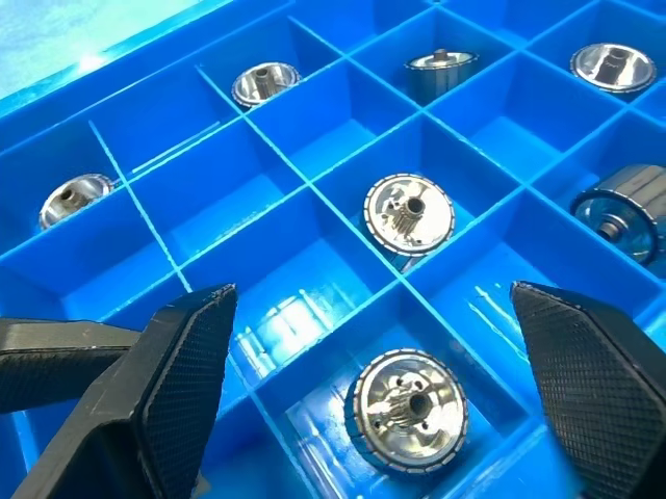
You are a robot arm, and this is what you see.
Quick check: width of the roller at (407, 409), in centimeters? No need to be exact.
Around 3 cm, I'd say.
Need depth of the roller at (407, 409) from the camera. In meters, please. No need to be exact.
Estimated at 0.12 m.
